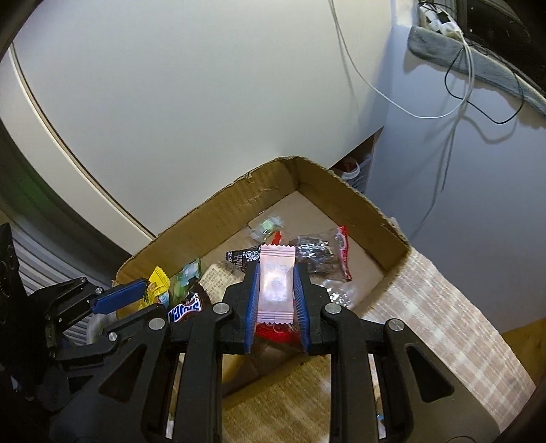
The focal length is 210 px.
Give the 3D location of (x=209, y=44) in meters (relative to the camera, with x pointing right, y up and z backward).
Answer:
(-0.068, 0.182, -0.159)

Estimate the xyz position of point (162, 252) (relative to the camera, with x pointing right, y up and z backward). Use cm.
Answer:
(-12.4, -4.1, -20.9)

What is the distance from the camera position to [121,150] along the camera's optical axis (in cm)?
17.1

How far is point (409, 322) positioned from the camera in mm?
159

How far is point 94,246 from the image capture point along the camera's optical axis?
30.4 cm

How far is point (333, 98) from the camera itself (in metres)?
0.332

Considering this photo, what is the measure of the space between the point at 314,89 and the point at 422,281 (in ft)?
1.029

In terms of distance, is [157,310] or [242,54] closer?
[157,310]

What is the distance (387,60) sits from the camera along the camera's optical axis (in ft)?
1.134

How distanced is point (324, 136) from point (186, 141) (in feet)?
0.884

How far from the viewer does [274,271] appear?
125mm

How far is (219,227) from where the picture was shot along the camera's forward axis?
238 mm

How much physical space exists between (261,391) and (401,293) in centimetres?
16.2

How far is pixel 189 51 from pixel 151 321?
23.0cm

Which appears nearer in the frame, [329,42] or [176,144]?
[176,144]

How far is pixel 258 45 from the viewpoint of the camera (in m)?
0.191

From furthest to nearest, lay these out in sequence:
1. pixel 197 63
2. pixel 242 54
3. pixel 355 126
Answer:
pixel 355 126
pixel 242 54
pixel 197 63
